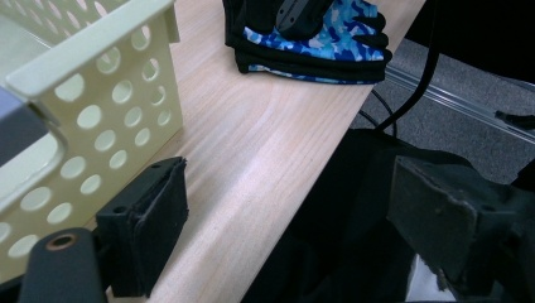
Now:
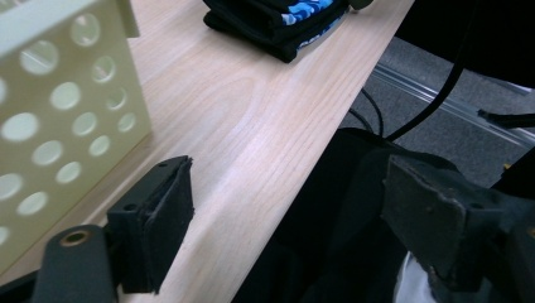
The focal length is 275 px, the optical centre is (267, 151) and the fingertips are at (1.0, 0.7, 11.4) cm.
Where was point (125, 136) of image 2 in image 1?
[162, 130]
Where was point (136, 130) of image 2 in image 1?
[171, 125]
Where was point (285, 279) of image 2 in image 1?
[302, 269]
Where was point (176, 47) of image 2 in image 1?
[201, 52]
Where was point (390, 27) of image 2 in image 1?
[397, 33]
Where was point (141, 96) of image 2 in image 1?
[177, 94]
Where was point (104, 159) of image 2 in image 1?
[145, 149]
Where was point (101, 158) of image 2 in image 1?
[143, 148]
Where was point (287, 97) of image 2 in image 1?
[303, 95]
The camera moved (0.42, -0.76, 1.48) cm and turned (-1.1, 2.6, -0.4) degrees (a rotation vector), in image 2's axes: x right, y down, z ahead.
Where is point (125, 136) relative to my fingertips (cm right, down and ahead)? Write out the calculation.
In image 1: (162, 130)
Lens distortion: small
Corrected for the turn = (162, 130) rotated by (1.1, -2.6, 0.4) degrees = (147, 123)
Disparity in x = 147 - 125 = 22 px
Pixels from centre = 147 - 267 = -120 px
Depth = (focal length * move right - pixels from centre * move ahead) / disparity = (275 * 0.42 - (-120) * 1.48) / 22 = (115.5 - (-177.6)) / 22 = 293.1 / 22 = 13.3 cm
Right of the camera = (x - centre x) * depth / focal length = (125 - 267) * 13.3 / 275 = -6.9 cm
Down from the camera = (y - centre y) * depth / focal length = (136 - 151) * 13.3 / 275 = -0.7 cm
From the fingertips = (right, down, depth) - fingertips = (-6.9, -0.7, 13.3) - (1.0, 0.7, 11.4) = (-7.9, -1.4, 1.9) cm
Between the fingers? no
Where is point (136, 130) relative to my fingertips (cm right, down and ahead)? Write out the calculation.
In image 1: (171, 125)
Lens distortion: small
Corrected for the turn = (171, 125) rotated by (1.1, -2.6, 0.4) degrees = (157, 118)
Disparity in x = 157 - 136 = 21 px
Pixels from centre = 157 - 267 = -110 px
Depth = (focal length * move right - pixels from centre * move ahead) / disparity = (275 * 0.42 - (-110) * 1.48) / 21 = (115.5 - (-162.8)) / 21 = 278.3 / 21 = 13.3 cm
Right of the camera = (x - centre x) * depth / focal length = (136 - 267) * 13.3 / 275 = -6.3 cm
Down from the camera = (y - centre y) * depth / focal length = (130 - 151) * 13.3 / 275 = -1.0 cm
From the fingertips = (right, down, depth) - fingertips = (-6.3, -1.0, 13.3) - (1.0, 0.7, 11.4) = (-7.3, -1.7, 1.9) cm
Between the fingers? no
